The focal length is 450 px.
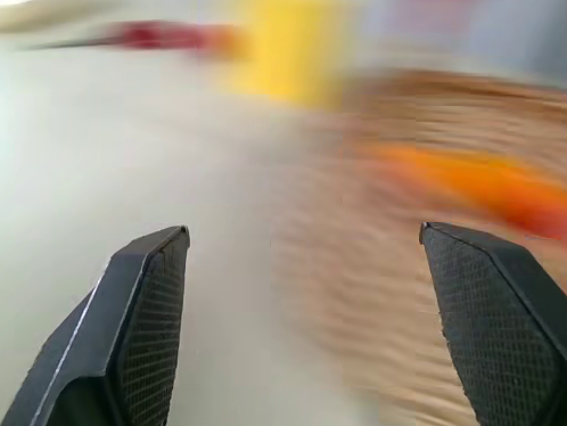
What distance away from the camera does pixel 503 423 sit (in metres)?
0.070

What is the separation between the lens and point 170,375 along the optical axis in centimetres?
7.9

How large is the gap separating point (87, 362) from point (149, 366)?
0.013 metres

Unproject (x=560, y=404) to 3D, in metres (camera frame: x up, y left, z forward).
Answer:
(-0.025, -0.037, 0.060)

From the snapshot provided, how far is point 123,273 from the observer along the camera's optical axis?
71mm

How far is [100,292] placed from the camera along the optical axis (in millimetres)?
67

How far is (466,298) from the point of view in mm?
83

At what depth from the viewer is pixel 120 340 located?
0.060 metres

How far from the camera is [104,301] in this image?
0.065m

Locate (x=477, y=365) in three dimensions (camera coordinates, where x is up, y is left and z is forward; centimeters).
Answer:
(-2.6, -3.3, 7.8)

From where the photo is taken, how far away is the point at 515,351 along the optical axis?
0.067 metres

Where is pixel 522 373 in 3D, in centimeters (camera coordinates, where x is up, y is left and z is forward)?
(-2.3, -3.5, 6.6)

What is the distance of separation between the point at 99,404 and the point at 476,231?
0.242ft

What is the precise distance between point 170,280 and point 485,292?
5.5 centimetres

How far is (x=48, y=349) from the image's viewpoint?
0.194 feet
